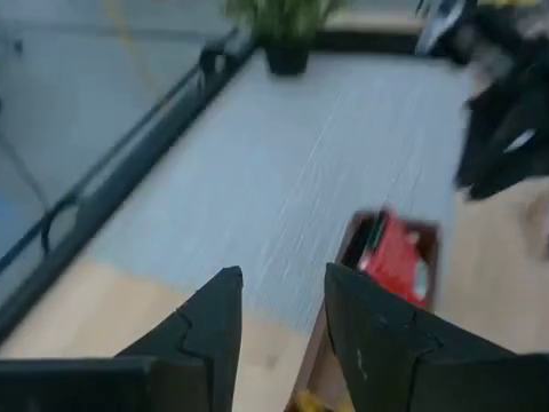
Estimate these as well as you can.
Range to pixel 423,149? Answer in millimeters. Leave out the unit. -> 466
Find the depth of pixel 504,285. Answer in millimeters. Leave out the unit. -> 338
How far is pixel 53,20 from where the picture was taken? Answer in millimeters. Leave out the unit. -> 3414
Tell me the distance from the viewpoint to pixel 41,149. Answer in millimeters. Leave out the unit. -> 2026
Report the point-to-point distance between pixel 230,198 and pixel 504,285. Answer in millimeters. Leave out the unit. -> 285
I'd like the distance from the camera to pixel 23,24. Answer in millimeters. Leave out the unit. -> 3433
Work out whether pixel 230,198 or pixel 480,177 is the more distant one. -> pixel 230,198
